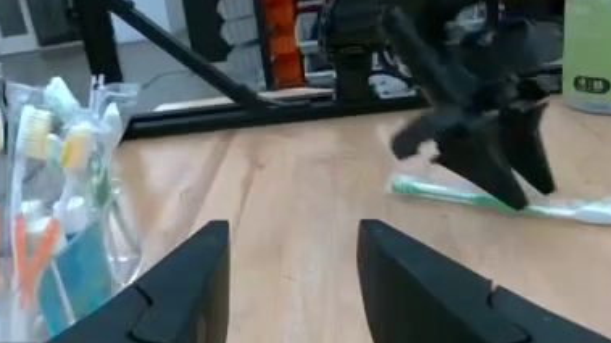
Along the line the hand is pointing, how far ahead of the fingertips does the bagged green-white toothbrush near 603,211 lie?
A. 18.2 in
B. 10.6 in
B
Which way is the bagged green-white toothbrush near 603,211 from the gripper, left or right?
A. left
B. right
B
